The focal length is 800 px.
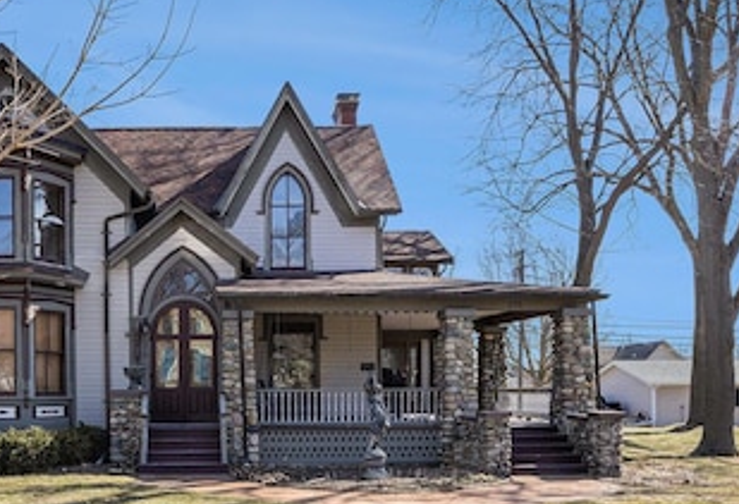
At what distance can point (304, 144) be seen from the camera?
20.4 metres

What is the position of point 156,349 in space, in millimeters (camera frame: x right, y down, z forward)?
(-5062, 2323, 18430)

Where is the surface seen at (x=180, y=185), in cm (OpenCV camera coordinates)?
(-518, -182, 2150)

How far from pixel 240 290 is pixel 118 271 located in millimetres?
3881

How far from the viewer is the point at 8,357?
665 inches

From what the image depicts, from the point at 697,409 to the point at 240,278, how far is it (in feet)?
61.6

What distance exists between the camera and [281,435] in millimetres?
16922

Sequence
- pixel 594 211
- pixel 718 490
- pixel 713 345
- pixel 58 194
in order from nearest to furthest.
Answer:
pixel 718 490, pixel 58 194, pixel 713 345, pixel 594 211

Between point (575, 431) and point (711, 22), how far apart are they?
11.2m

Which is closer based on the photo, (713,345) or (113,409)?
(113,409)

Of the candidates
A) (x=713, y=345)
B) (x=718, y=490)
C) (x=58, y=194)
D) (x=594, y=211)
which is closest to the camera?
(x=718, y=490)

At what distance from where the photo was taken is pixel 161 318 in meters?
18.5

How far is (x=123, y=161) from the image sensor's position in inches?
806

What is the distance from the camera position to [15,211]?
1700cm

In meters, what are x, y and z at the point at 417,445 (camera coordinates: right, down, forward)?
(0.95, 4.16, 17.41)

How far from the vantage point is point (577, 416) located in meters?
17.9

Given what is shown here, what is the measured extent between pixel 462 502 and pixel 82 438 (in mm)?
8324

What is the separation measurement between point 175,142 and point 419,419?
11.3 metres

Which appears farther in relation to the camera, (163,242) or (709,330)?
(709,330)

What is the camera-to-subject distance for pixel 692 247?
84.7 ft

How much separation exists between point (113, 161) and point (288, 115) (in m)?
4.50

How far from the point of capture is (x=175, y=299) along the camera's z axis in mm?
18409

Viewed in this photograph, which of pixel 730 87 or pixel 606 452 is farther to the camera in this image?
pixel 730 87
